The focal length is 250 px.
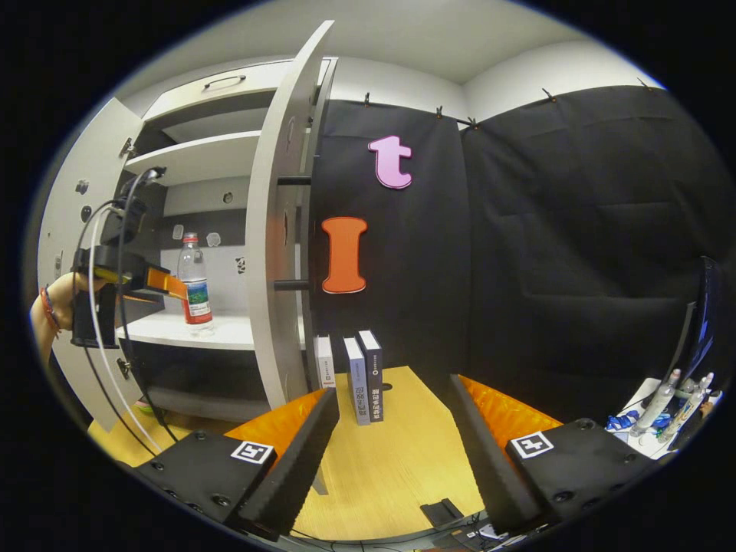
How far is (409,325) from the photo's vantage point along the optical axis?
969mm

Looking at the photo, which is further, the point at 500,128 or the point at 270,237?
the point at 500,128

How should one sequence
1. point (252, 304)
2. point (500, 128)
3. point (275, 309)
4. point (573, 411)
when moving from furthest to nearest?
point (500, 128)
point (573, 411)
point (275, 309)
point (252, 304)

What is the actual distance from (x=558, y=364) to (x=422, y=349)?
22.51 inches

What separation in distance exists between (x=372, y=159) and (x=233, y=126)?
1.859 feet

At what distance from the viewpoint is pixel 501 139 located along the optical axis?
809mm

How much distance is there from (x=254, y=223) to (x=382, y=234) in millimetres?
784

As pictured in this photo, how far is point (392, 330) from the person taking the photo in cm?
96.0

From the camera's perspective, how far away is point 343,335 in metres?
0.92

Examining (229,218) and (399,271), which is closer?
(229,218)

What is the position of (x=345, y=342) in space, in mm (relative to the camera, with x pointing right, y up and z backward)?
(-66, -211, -667)

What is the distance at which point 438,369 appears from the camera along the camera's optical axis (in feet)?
3.32

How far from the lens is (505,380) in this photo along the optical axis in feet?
2.67

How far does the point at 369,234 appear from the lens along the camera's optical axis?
2.984 ft

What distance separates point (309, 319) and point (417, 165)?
0.88 metres

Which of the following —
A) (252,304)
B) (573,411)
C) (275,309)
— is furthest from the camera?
(573,411)

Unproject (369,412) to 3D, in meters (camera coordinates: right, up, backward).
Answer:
(-0.004, -0.430, -0.589)

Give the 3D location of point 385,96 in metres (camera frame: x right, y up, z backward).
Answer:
(0.063, 1.024, -0.920)

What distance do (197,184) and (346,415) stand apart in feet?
3.05

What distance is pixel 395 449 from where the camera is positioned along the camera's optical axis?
1.556ft

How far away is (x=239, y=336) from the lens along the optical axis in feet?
1.40

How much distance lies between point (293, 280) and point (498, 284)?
0.90m

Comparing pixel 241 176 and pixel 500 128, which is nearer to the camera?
pixel 241 176
